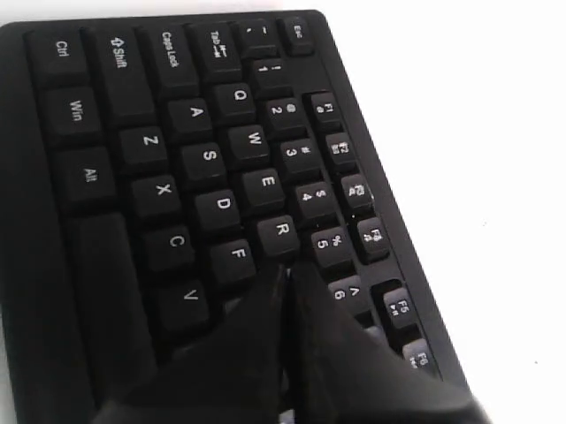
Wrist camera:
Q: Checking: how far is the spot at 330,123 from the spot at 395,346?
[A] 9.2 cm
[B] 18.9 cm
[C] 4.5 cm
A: [A]
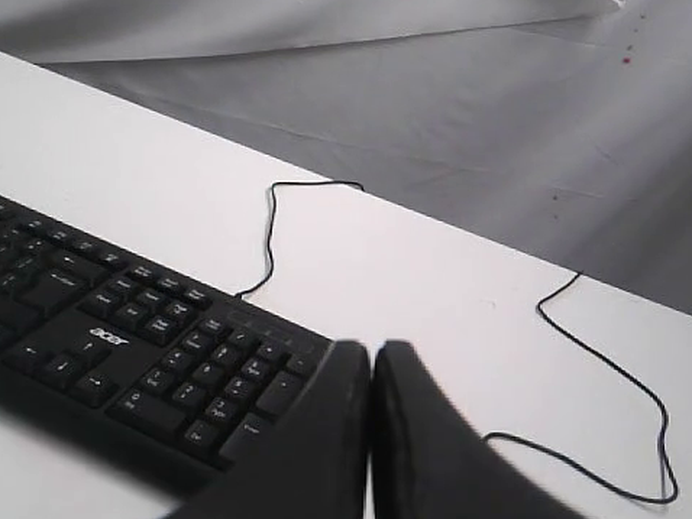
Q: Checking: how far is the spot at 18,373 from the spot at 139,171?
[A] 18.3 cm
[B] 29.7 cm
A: [B]
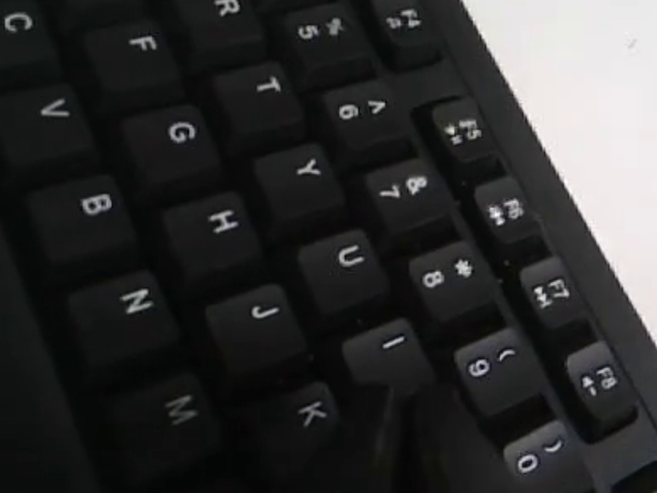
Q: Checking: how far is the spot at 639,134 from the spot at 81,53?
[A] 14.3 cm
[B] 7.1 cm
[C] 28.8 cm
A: [A]
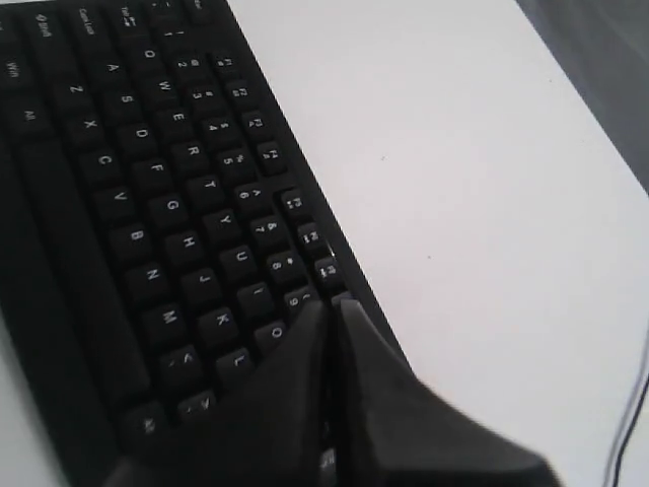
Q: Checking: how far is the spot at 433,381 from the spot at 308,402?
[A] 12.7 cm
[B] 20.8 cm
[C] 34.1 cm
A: [B]
